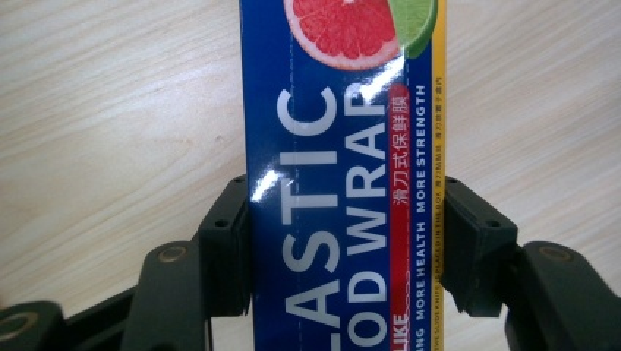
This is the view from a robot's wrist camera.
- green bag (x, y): not in the image
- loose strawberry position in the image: not visible
- true distance the box at (337, 110) to the surface at (371, 198): 0.9 inches
